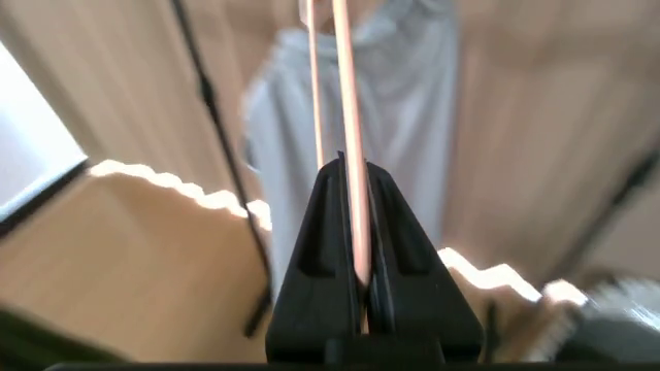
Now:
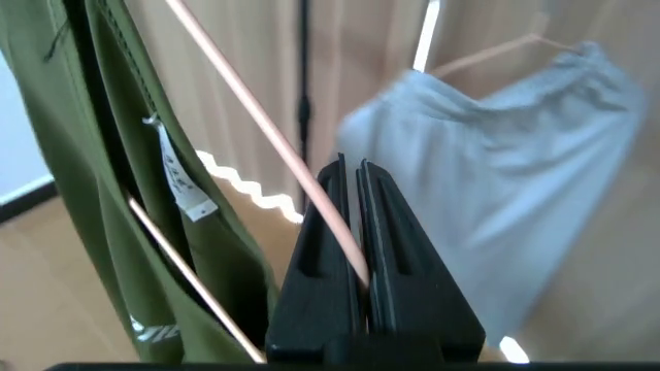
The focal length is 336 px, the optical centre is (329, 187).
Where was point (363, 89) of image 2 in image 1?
[264, 61]
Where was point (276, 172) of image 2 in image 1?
[211, 169]
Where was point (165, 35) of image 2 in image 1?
[47, 50]
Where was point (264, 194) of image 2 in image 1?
[206, 193]
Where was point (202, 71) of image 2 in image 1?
[101, 81]
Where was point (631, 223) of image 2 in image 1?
[520, 127]
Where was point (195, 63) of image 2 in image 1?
[90, 74]
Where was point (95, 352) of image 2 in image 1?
out of view
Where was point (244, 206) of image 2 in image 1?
[192, 208]
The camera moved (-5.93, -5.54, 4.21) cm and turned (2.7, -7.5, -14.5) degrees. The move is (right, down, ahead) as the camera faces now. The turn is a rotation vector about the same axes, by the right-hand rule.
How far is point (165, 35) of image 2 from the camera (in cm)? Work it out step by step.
Match in image 1: (47, 50)
Lens distortion: too large to triangulate
Estimated depth: about 105.5 cm
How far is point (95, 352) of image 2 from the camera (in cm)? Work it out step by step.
Match in image 1: out of view, so can't triangulate
Estimated depth: about 102.8 cm
